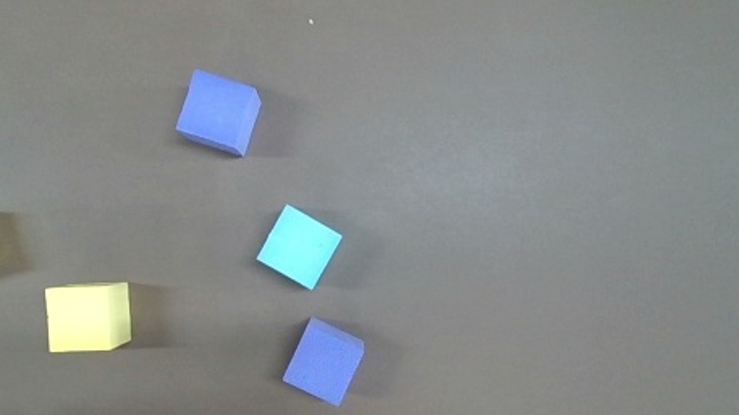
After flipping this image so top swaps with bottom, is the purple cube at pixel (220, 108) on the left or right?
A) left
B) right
A)

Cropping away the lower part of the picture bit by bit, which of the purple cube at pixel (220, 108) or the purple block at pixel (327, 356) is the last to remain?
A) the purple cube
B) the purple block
A)

